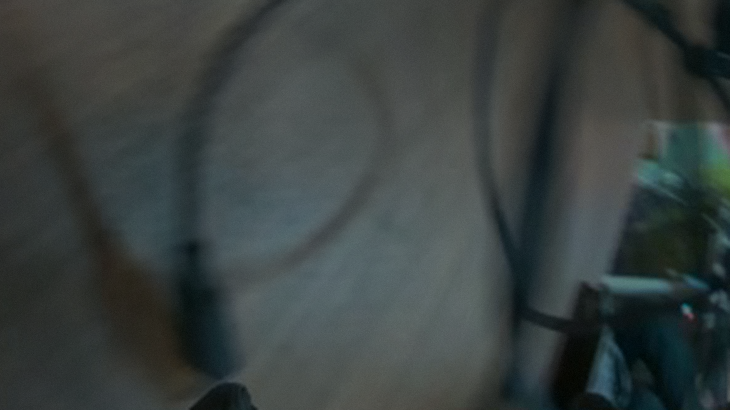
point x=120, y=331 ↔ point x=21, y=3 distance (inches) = 3
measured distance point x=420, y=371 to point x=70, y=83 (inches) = 9
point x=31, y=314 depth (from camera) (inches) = 7
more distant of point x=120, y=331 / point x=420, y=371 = point x=420, y=371
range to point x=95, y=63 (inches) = 7
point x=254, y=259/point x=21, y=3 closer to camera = point x=21, y=3
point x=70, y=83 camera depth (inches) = 7
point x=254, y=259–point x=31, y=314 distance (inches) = 3
